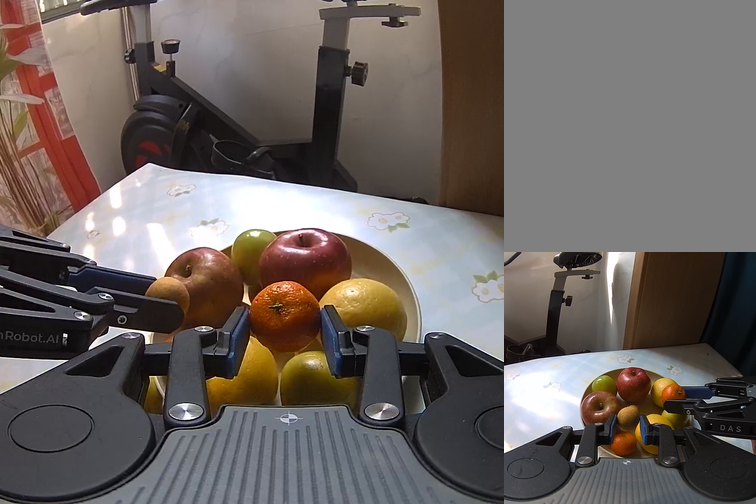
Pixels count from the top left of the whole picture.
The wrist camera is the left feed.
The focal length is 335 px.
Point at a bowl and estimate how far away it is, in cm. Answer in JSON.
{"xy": [393, 272], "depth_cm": 25.1}
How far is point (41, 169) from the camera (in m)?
0.697
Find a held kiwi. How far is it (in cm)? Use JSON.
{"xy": [166, 292], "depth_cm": 17.8}
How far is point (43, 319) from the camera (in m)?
0.095
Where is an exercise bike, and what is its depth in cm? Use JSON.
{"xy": [328, 106], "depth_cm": 72.4}
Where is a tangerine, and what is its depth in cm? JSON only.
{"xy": [284, 315], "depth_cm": 12.6}
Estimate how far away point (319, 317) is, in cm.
13.2
